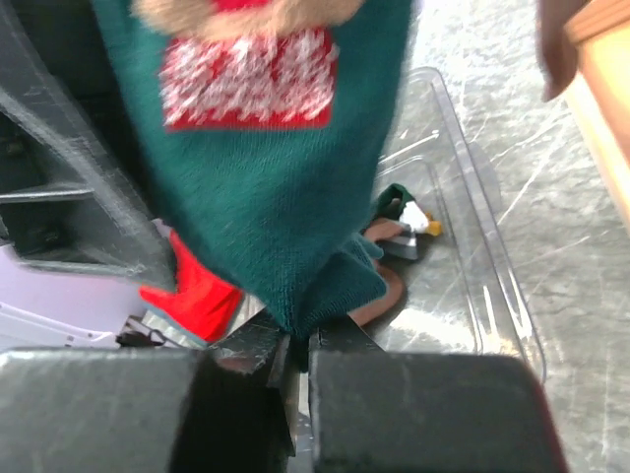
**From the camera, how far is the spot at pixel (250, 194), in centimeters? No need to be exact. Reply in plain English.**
The estimated depth of the spot at pixel (250, 194) from the camera is 9 cm.

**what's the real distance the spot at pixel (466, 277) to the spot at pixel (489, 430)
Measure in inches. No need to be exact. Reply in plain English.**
Taking depth into account, the spot at pixel (466, 277) and the spot at pixel (489, 430) are 17 in apart.

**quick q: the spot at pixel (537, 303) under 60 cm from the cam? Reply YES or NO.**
YES

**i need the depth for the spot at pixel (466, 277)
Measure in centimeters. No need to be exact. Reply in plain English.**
Seen from the camera, the spot at pixel (466, 277) lies at a depth of 43 cm.

